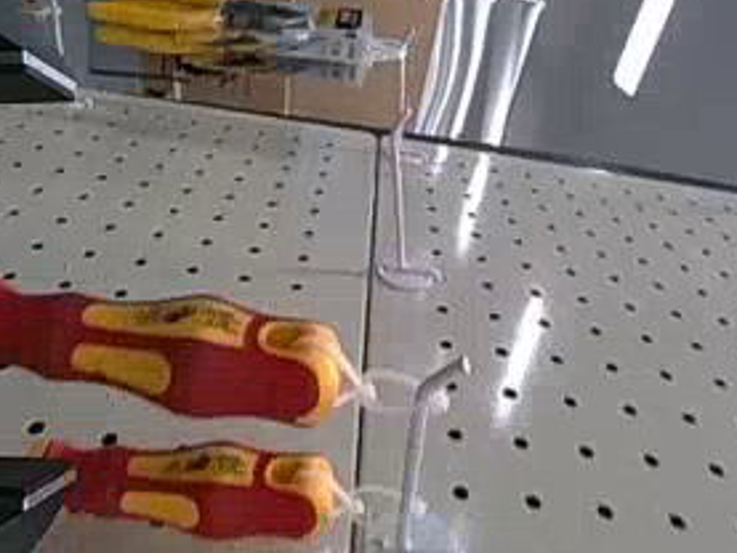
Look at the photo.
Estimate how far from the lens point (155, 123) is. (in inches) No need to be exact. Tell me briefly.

Roughly 19 inches from the viewpoint.

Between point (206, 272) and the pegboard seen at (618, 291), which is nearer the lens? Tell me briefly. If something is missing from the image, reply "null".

Point (206, 272), I think.

